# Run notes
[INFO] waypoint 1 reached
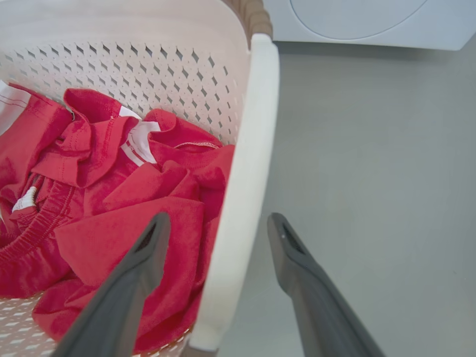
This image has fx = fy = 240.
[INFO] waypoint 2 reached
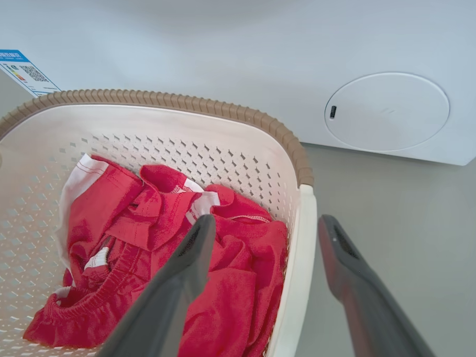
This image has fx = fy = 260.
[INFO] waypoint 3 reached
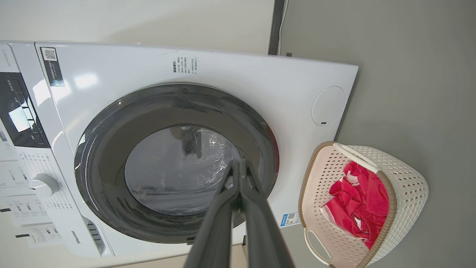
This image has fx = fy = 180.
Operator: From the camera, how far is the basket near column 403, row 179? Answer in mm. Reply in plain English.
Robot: The camera is separated from the basket near column 403, row 179 by 312 mm.
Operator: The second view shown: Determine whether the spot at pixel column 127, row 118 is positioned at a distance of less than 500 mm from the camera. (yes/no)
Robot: yes
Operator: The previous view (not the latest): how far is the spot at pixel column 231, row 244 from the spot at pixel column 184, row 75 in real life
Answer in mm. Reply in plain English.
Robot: The straight-line distance between the spot at pixel column 184, row 75 and the spot at pixel column 231, row 244 is 164 mm.
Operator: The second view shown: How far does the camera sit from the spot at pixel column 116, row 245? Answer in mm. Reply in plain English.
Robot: From where the picture was taken, the spot at pixel column 116, row 245 is about 261 mm away.
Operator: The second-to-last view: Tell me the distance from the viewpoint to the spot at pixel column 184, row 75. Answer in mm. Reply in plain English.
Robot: From the lens, the spot at pixel column 184, row 75 is about 261 mm away.
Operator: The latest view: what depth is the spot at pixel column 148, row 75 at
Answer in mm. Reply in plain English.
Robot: Looking through the camera, the spot at pixel column 148, row 75 is about 345 mm away.
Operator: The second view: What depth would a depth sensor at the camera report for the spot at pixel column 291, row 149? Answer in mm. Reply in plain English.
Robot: Along the camera's viewing axis, the spot at pixel column 291, row 149 is 147 mm out.
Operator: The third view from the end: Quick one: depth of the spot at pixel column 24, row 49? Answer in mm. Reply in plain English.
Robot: In camera coordinates, the spot at pixel column 24, row 49 has a depth of 184 mm.
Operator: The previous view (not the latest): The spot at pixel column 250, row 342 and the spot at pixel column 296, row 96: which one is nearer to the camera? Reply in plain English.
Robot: Of the spot at pixel column 250, row 342 and the spot at pixel column 296, row 96, the camera is closer to the spot at pixel column 250, row 342.
